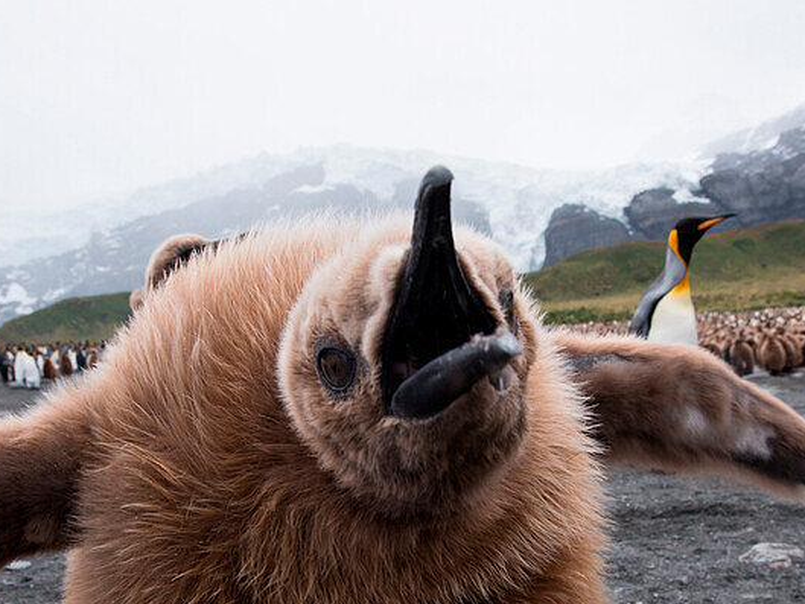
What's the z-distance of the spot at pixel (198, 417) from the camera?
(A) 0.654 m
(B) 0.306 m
(A) 0.654 m
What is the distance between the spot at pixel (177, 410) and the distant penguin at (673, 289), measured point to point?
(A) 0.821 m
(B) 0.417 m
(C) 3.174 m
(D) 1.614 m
(C) 3.174 m
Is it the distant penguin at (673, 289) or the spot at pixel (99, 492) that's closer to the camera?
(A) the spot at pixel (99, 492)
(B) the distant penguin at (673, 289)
(A) the spot at pixel (99, 492)
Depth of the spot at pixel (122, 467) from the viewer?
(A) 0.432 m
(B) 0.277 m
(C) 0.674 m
(C) 0.674 m
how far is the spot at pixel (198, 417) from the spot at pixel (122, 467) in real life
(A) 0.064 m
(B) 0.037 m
(A) 0.064 m
